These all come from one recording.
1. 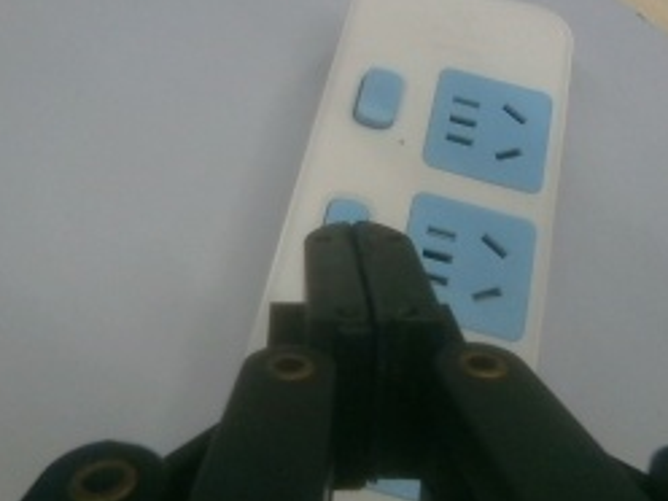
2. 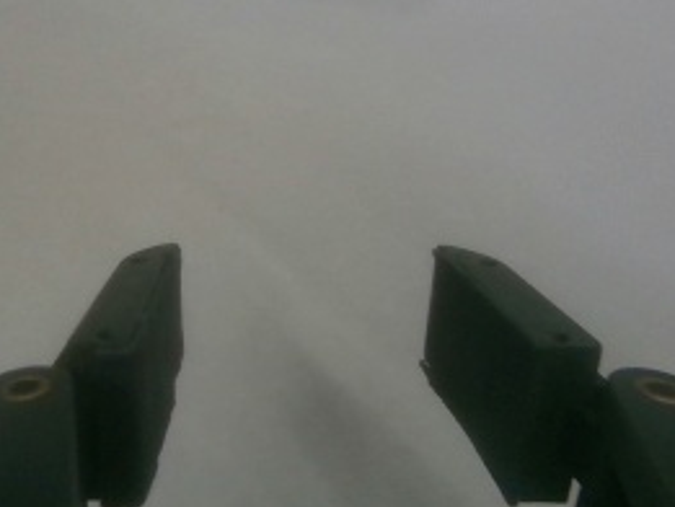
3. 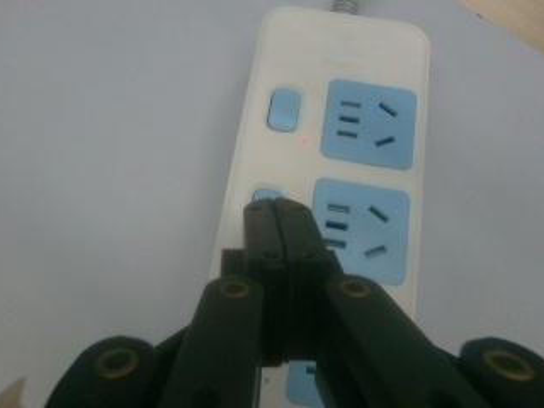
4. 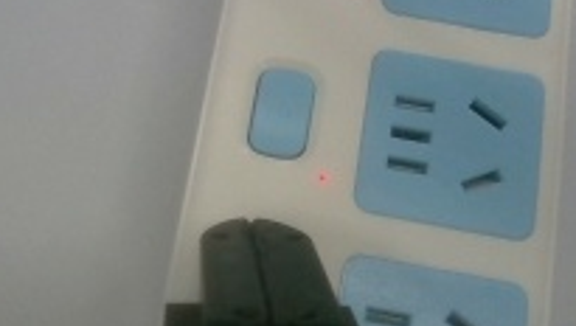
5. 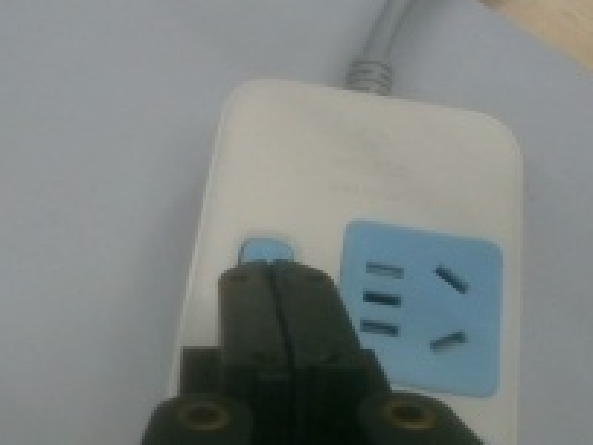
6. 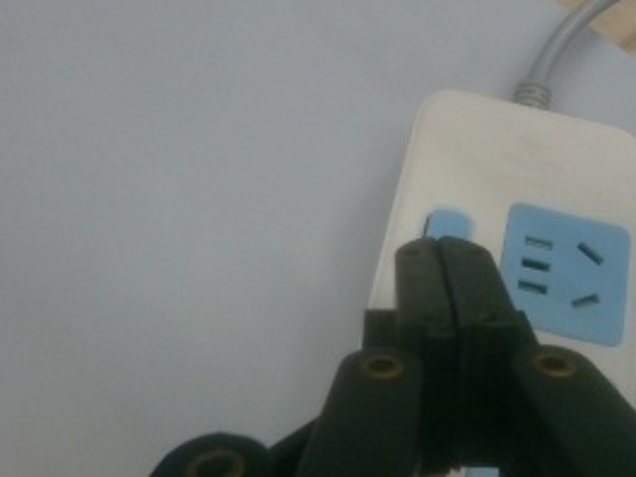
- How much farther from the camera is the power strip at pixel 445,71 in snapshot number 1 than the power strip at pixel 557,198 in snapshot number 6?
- 3.6 cm
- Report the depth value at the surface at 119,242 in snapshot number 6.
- 17.7 cm
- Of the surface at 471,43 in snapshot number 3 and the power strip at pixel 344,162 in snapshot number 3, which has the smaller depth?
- The power strip at pixel 344,162 in snapshot number 3
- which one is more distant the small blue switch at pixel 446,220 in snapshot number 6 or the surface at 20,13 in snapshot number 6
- The surface at 20,13 in snapshot number 6
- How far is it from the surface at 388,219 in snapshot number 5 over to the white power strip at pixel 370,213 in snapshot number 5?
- 0.4 cm
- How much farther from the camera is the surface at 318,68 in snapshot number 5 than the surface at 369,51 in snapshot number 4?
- 6.5 cm
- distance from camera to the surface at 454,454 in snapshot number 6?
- 7.8 cm
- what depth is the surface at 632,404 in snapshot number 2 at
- 7.0 cm
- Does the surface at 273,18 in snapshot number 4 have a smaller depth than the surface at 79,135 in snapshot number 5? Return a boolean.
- True
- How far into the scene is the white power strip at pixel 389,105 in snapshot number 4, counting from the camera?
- 12.8 cm
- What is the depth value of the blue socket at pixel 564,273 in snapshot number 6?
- 13.4 cm
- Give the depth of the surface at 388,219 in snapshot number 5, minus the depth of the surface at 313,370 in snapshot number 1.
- 7.4 cm
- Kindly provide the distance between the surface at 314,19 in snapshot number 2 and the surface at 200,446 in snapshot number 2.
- 16.0 cm
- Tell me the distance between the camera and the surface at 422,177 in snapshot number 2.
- 18.4 cm
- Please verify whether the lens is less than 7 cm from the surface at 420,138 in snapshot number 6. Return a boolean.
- False
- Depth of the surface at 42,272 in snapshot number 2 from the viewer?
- 15.2 cm
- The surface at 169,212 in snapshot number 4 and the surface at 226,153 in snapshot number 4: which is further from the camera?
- The surface at 169,212 in snapshot number 4
